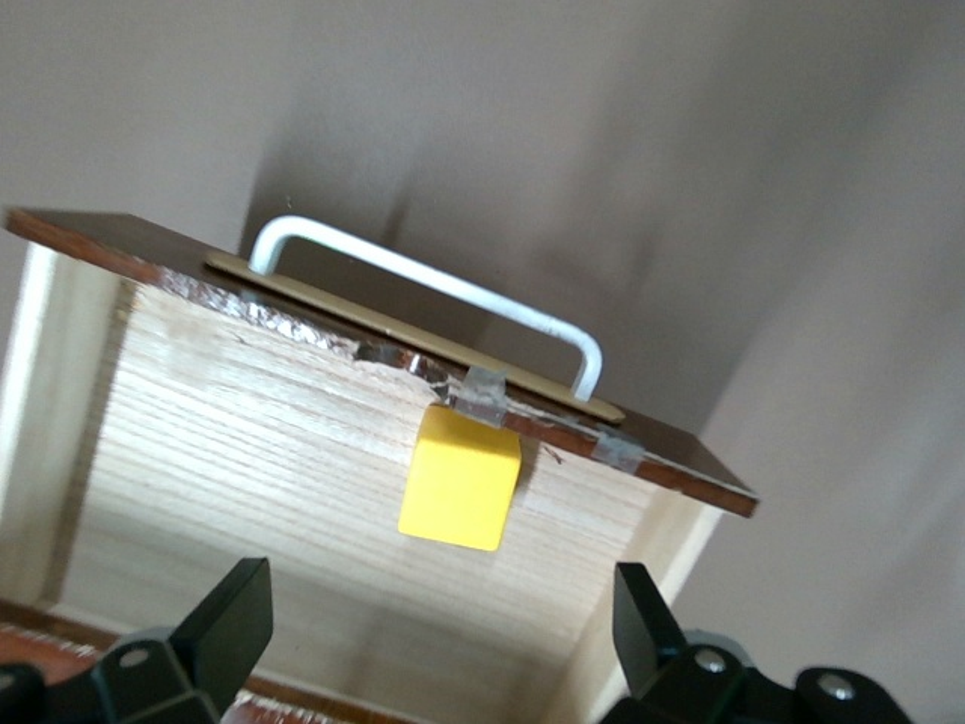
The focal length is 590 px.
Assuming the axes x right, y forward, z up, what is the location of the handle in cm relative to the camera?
-9.1, 25.5, 5.9
